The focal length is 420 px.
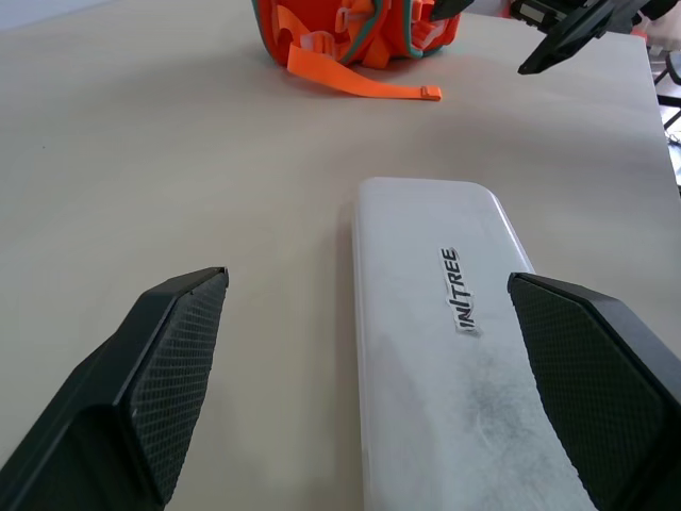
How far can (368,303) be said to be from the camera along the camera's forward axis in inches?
6.32

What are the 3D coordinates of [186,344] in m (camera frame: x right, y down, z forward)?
(-0.028, 0.016, 0.076)

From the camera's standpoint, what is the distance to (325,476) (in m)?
0.13

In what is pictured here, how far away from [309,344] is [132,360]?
0.372ft

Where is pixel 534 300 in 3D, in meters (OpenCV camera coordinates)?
(0.043, 0.010, 0.092)

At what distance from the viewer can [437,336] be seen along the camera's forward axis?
0.488 ft

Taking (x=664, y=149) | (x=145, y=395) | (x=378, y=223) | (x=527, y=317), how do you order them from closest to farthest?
1. (x=145, y=395)
2. (x=527, y=317)
3. (x=378, y=223)
4. (x=664, y=149)

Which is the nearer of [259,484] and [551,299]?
[551,299]

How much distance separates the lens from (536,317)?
0.09 m

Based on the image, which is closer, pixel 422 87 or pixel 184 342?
pixel 184 342

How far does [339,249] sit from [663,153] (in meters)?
0.27

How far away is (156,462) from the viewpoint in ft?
0.21

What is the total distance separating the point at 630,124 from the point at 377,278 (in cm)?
31.6

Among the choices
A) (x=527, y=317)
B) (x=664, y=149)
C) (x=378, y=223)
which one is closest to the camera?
(x=527, y=317)

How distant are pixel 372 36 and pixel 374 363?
1.107 ft

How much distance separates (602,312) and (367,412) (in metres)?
0.08

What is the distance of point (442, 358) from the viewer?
14.2cm

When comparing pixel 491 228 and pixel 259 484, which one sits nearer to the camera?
pixel 259 484

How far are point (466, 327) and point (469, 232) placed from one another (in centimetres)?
5.8

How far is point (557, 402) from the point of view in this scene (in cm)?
8.2

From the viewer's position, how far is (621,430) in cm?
6.4

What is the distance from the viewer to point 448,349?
0.14 m

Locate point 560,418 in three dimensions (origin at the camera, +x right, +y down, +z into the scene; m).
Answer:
(0.042, 0.031, 0.080)
